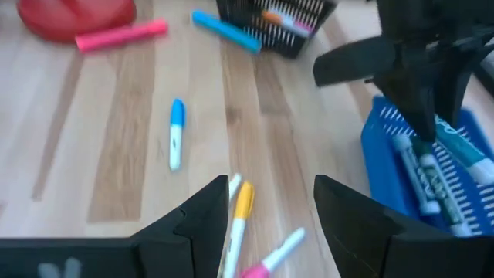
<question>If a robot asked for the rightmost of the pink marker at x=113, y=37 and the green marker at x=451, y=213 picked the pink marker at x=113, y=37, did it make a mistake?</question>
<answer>Yes.</answer>
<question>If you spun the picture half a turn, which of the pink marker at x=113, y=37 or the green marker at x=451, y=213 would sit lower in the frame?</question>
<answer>The pink marker.</answer>
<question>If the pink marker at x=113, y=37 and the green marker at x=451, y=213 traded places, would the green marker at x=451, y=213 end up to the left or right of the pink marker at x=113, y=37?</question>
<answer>Left.</answer>
